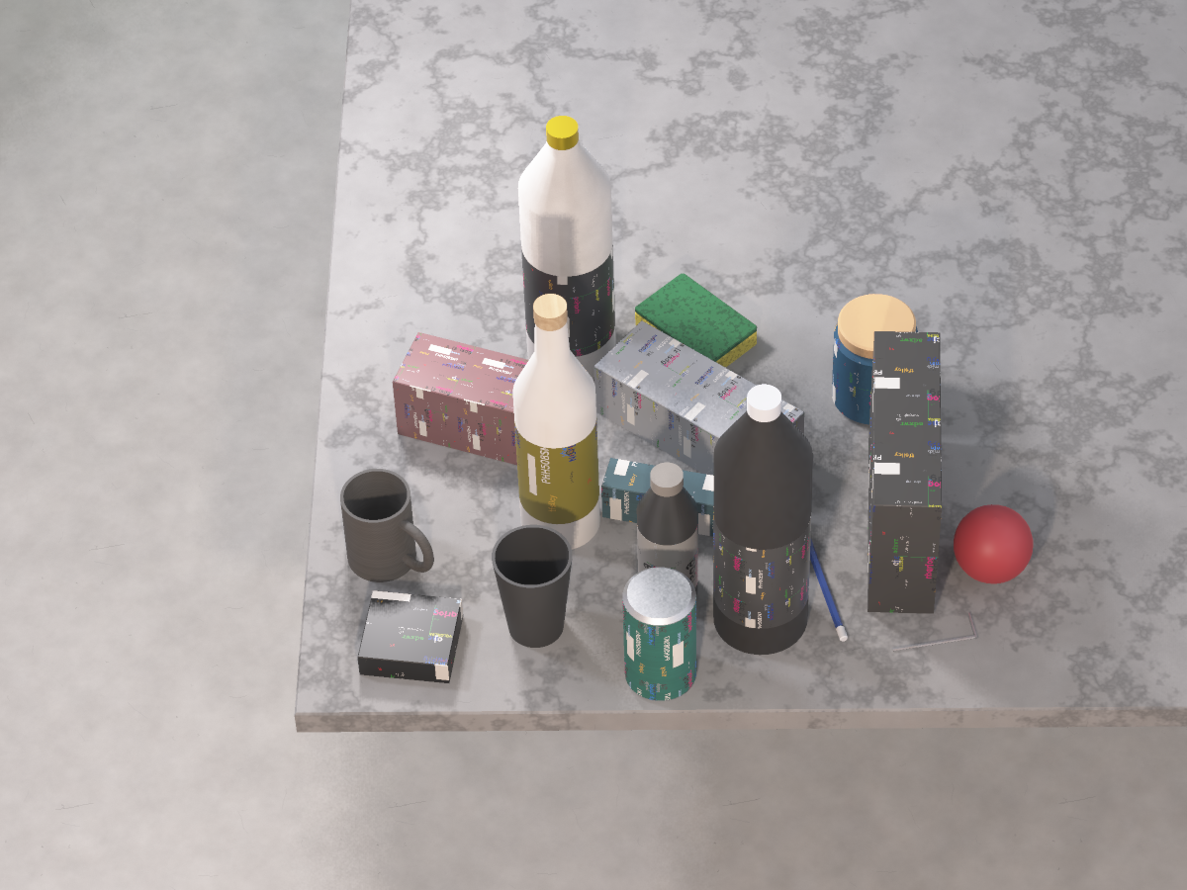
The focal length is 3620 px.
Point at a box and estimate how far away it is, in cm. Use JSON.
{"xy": [673, 396], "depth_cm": 346.0}
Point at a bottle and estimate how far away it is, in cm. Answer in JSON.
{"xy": [557, 432], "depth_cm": 329.6}
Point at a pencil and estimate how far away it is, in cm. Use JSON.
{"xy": [827, 593], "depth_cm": 337.6}
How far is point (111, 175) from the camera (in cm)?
468.0
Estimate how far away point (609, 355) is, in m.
3.496
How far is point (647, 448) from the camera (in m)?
3.507
